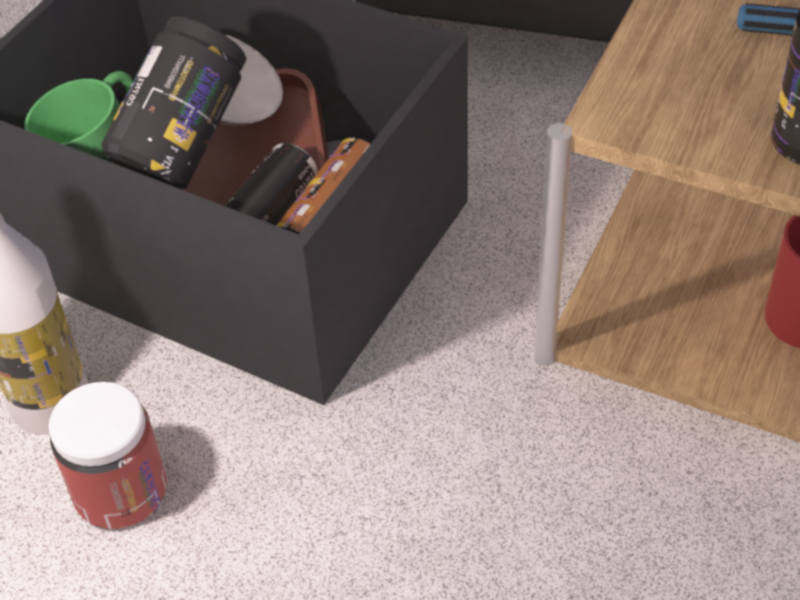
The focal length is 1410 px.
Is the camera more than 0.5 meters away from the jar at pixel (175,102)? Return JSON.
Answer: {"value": true}
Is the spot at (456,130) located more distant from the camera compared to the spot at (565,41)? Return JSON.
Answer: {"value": false}
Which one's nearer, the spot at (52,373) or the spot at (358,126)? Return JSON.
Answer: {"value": "spot at (52,373)"}
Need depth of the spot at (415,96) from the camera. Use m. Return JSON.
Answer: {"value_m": 1.27}
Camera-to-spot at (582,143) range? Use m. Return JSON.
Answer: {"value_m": 1.13}
